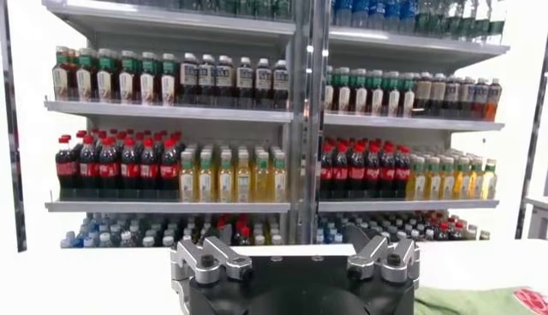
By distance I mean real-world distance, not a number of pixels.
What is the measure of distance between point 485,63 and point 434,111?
92.1 cm

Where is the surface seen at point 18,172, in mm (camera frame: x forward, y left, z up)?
(902, 824, -34)

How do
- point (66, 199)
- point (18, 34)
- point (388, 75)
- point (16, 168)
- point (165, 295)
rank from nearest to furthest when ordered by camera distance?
1. point (165, 295)
2. point (16, 168)
3. point (66, 199)
4. point (388, 75)
5. point (18, 34)

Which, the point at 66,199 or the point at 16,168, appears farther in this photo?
the point at 66,199

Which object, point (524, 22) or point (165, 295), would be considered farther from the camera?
point (524, 22)

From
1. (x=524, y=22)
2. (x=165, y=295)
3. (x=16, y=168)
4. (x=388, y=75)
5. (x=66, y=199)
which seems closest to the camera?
(x=165, y=295)

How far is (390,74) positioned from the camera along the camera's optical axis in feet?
3.91

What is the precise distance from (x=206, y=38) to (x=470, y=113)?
1.23 m

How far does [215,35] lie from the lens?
1.18 meters

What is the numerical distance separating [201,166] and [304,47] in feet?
1.92

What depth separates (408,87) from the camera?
1.20m

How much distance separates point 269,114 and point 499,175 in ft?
6.29

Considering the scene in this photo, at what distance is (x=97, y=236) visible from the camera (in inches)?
43.64

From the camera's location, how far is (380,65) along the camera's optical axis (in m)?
1.47

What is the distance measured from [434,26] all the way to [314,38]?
24.65 inches

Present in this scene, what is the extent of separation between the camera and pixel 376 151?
3.918ft

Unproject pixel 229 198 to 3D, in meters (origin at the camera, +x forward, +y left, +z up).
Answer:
(1.108, 0.176, -0.141)

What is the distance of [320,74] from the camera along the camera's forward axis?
97.9cm

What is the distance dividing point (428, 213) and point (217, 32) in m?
1.30

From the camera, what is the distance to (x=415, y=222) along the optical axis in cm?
136.2

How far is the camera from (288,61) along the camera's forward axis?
121.3cm

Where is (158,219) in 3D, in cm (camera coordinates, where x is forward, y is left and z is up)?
(127.1, 52.0, -25.9)

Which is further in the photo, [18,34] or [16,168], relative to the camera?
[18,34]
